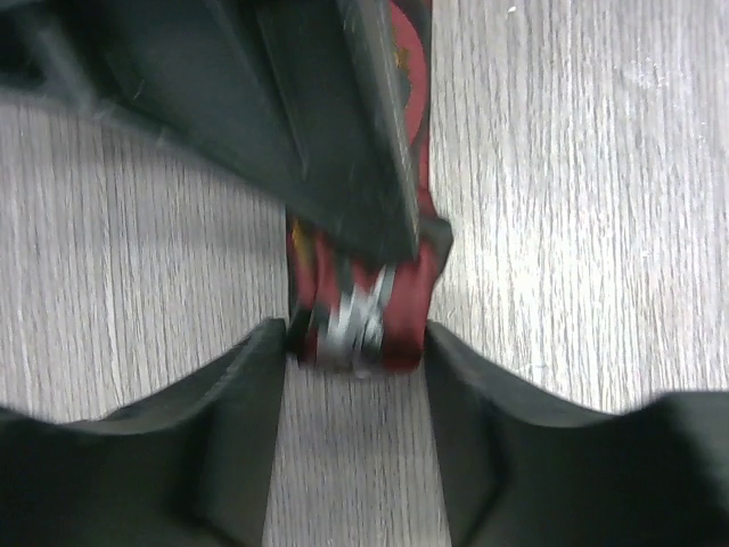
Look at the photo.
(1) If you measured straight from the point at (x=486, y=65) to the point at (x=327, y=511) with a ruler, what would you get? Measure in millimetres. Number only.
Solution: 164
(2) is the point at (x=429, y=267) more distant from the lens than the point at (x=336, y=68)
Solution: Yes
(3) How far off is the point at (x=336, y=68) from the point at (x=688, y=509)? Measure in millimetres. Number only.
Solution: 84
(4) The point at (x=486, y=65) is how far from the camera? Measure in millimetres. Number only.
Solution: 151
